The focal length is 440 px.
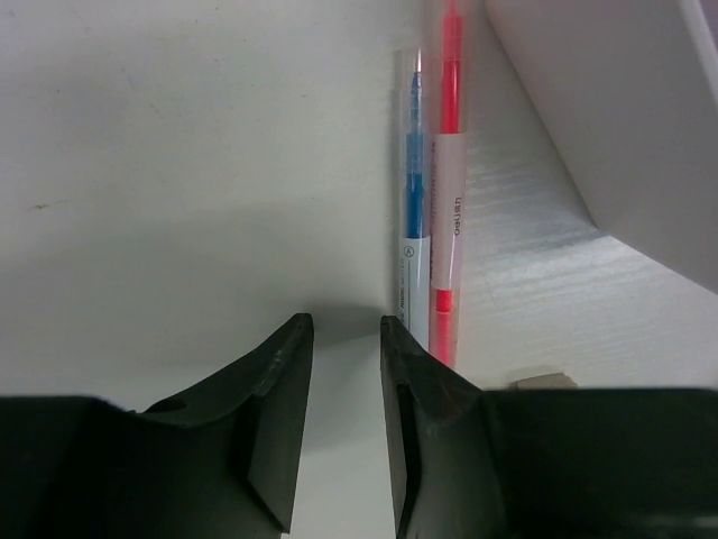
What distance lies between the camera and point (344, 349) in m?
0.158

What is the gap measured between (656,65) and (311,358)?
0.119 metres

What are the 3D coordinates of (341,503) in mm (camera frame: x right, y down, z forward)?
(-9, 97, 186)

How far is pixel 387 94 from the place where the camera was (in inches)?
4.99

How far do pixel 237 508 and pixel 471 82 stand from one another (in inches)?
4.77

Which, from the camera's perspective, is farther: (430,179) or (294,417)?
(430,179)

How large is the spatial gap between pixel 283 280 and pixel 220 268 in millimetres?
21

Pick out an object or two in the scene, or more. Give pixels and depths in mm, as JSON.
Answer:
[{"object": "blue pen", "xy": [414, 225], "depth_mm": 138}, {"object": "red-pink pen", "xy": [449, 202], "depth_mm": 137}]

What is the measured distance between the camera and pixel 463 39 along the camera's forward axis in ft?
0.402

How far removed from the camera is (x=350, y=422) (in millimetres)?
170

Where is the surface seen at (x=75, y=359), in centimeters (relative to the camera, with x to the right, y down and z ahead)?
(-10.1, 3.0, 15.3)

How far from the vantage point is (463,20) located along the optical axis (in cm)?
12.1

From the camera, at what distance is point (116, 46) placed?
118mm

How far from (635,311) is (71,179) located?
195 millimetres

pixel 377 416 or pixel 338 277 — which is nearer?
pixel 338 277

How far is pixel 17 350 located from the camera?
15.0 centimetres

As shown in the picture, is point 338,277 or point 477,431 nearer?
point 477,431

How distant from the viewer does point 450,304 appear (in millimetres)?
149
